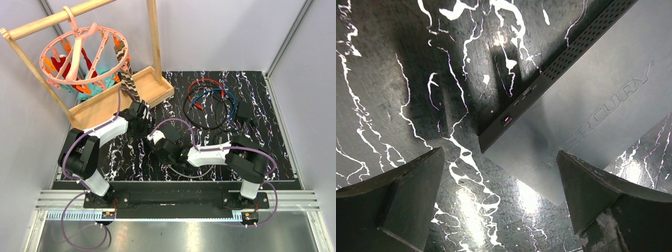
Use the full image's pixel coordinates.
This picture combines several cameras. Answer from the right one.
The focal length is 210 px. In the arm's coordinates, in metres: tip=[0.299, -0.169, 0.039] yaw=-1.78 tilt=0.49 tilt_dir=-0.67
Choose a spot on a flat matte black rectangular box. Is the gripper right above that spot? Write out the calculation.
Flat matte black rectangular box: at (588, 115)
Spot straight below the gripper: (501, 152)
Gap right in the picture: about 0.066 m
Gap up in the picture: about 0.026 m
Picture right, in the arm's axes = (cos(yaw), sin(yaw)) = (cos(-1.78), sin(-1.78)) = (-0.208, -0.978)
Picture up, in the arm's axes = (-sin(yaw), cos(yaw)) = (0.978, -0.208)
Move = gap right * picture right + gap up * picture up = 0.066 * (-0.208, -0.978) + 0.026 * (0.978, -0.208) = (0.012, -0.070) m
Goal = tip + move = (0.299, -0.169) + (0.012, -0.070) = (0.311, -0.239) m
Distance to move = sqrt(0.012^2 + (-0.070)^2) = 0.071 m
Lined up (within 0.02 m)? 0.071 >= 0.02, so no
